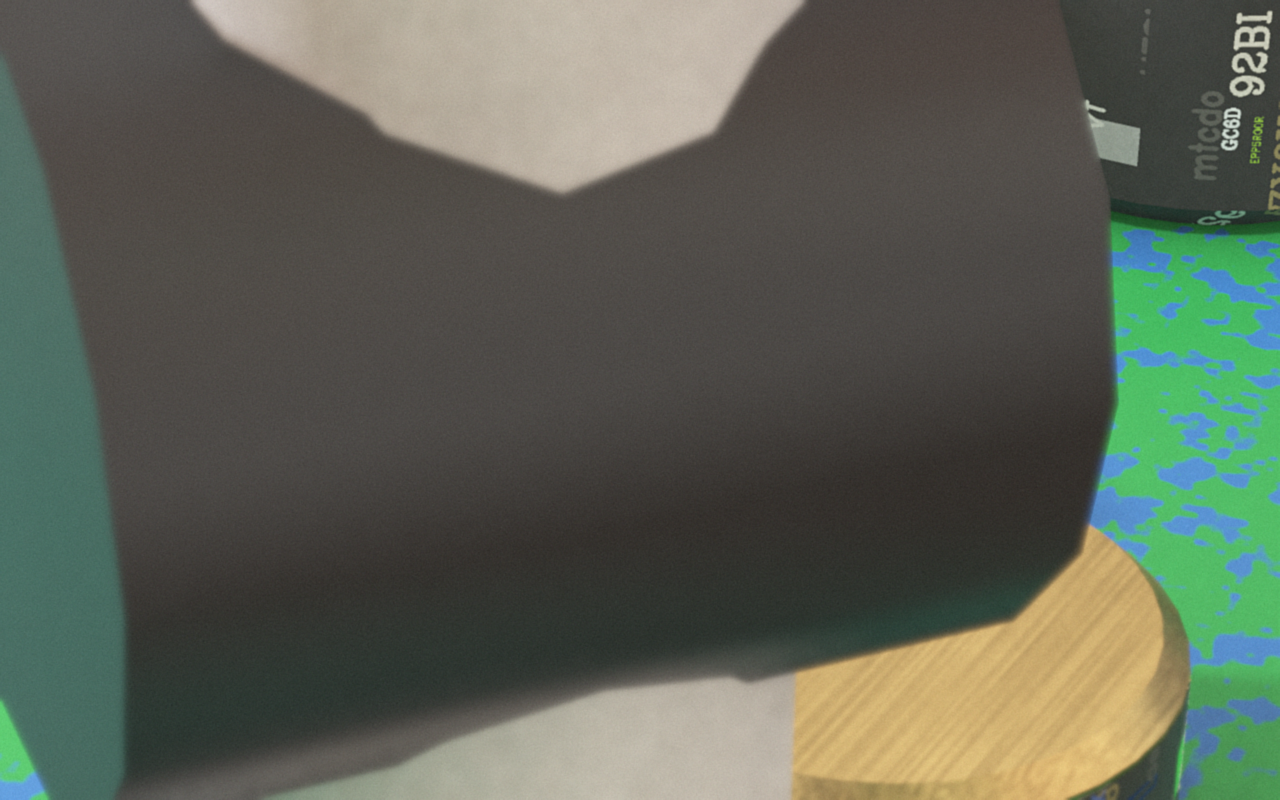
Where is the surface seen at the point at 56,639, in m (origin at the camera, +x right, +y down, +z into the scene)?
(-0.051, 0.021, 0.335)

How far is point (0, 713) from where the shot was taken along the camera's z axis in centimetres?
55.5

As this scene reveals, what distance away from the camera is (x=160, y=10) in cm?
31.4

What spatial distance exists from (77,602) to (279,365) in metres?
0.03

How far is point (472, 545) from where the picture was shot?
317 millimetres

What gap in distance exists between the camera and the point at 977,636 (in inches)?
20.20

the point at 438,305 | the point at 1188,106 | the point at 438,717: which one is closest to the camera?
the point at 438,305

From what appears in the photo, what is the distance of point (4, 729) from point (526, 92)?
0.870 ft

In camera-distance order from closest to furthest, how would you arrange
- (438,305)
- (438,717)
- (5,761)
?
(438,305), (438,717), (5,761)

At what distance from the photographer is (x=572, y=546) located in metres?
0.32

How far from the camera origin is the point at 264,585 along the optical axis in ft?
1.02

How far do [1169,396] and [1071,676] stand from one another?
0.14m

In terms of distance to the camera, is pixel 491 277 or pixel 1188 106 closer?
pixel 491 277

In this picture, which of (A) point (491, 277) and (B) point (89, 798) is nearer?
(A) point (491, 277)

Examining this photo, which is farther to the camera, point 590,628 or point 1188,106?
point 1188,106

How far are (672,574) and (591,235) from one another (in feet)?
0.11

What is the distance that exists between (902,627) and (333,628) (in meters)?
0.06

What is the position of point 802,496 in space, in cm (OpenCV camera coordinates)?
(1.4, 0.8, 32.9)

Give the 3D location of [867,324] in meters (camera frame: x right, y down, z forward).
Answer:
(0.019, -0.006, 0.325)

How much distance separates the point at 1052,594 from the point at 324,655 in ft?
0.72

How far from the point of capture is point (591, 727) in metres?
0.34

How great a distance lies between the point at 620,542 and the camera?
323mm

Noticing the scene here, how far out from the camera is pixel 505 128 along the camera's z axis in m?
0.31
